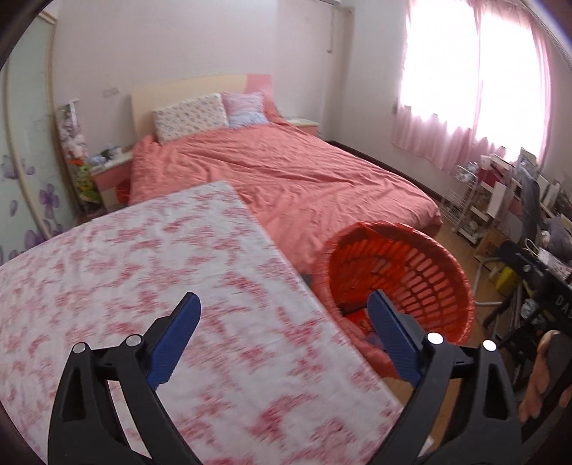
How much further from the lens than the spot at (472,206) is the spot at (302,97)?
1.06 m
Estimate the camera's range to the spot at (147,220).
0.37 m
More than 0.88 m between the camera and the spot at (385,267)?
nope
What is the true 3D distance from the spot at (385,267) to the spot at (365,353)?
0.27 m
